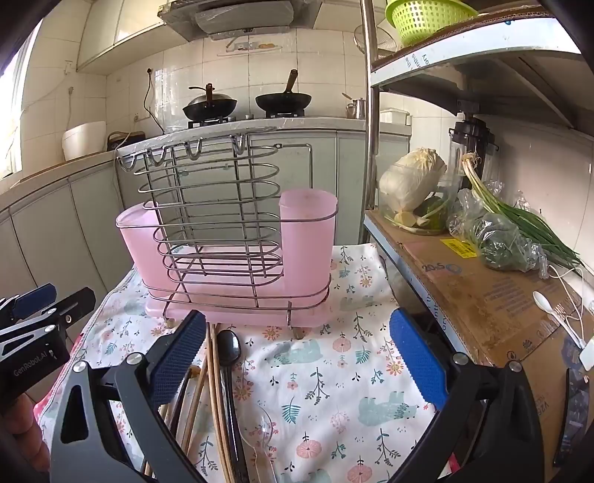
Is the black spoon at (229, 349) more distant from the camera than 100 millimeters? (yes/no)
Yes
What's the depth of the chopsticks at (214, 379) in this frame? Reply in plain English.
The distance from the camera to the chopsticks at (214, 379) is 205 millimeters.
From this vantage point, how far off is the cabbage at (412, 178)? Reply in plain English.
In this image, the depth of the cabbage at (412, 178) is roughly 432 millimeters.
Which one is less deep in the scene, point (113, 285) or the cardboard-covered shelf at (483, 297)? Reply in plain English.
From the camera's viewpoint, the closer of point (113, 285) and the cardboard-covered shelf at (483, 297) is the cardboard-covered shelf at (483, 297).
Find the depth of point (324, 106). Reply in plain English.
Measured from the camera, point (324, 106) is 1340 millimeters away.
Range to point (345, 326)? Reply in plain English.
Looking through the camera, point (345, 326) is about 283 millimeters away.
